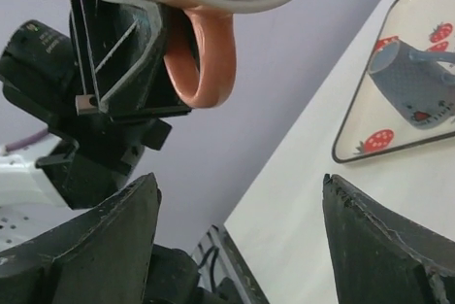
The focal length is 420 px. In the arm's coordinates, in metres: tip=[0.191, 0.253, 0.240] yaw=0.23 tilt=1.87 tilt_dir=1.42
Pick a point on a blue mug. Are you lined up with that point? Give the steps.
Blue mug: pixel (418, 85)
Spot straight below the gripper: below the image
Error right in the image ≈ 0.078 m
Error up in the image ≈ 0.283 m
Image right, in the arm's axes = (cos(yaw), sin(yaw)) = (cos(0.23), sin(0.23)) = (0.974, 0.228)
Image up, in the arm's axes = (-sin(yaw), cos(yaw)) = (-0.228, 0.974)
Move = error right × image right + error up × image up = 0.078 × (0.974, 0.228) + 0.283 × (-0.228, 0.974) = (0.011, 0.293) m
Target = tip + move = (0.191, 0.253) + (0.011, 0.293) = (0.202, 0.546) m
Length of the move = √(0.011² + 0.293²) = 0.293 m
Lined up (within 0.02 m)? 0.293 ≥ 0.02, so no
